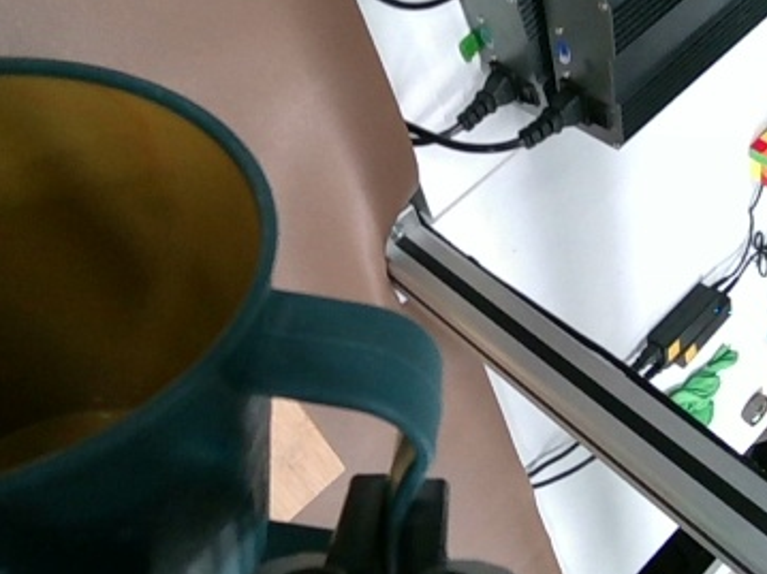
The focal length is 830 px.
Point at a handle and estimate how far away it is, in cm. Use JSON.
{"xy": [345, 355], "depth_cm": 12.1}
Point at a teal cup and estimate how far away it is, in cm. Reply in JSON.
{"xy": [11, 440], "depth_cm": 18.0}
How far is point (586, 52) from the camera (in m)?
0.50
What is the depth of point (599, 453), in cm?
48.8
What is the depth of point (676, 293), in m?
1.03
